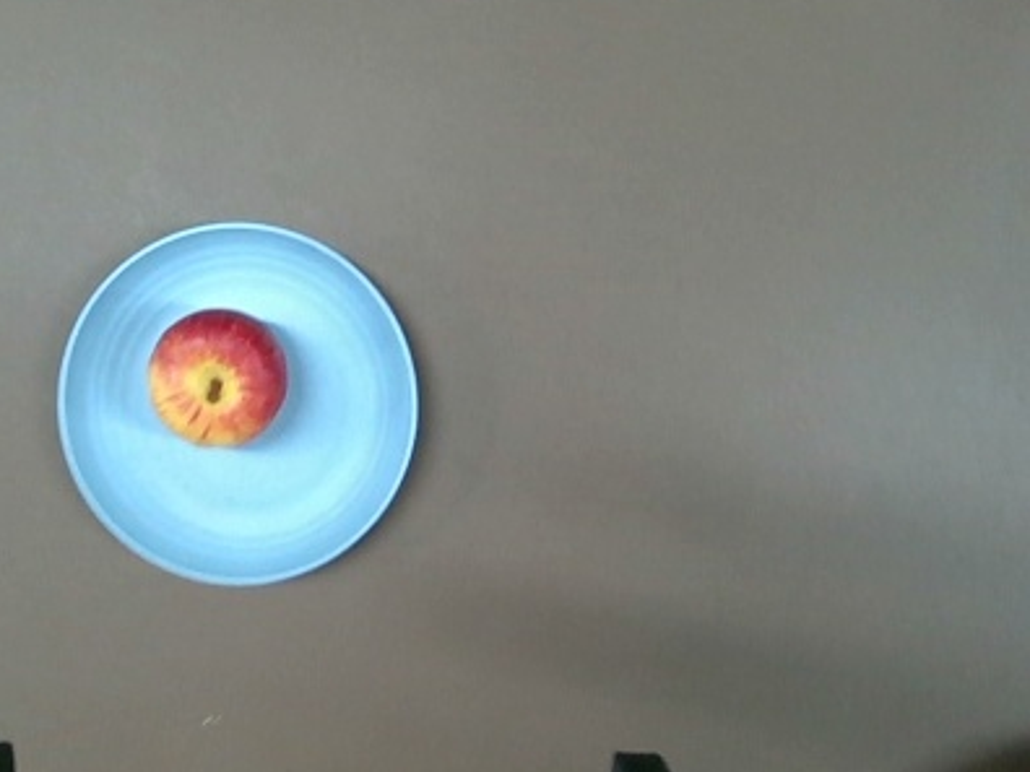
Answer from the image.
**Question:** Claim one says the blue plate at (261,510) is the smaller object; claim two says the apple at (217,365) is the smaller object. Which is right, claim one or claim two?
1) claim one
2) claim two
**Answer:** 2)

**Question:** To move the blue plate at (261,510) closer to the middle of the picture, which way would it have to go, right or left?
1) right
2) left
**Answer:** 1)

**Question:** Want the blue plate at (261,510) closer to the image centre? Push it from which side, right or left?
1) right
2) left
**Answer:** 2)

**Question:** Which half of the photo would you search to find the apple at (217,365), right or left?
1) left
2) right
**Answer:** 1)

